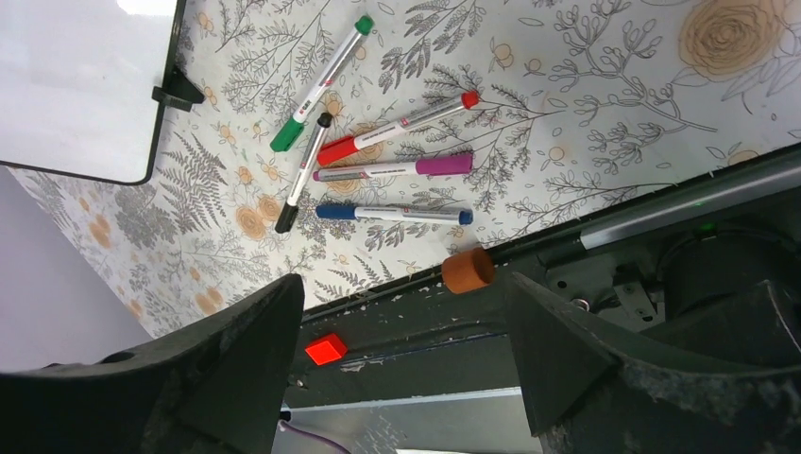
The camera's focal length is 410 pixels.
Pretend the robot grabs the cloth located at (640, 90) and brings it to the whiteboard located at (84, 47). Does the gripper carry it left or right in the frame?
left
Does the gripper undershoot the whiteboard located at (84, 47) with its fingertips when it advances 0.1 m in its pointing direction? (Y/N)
Y
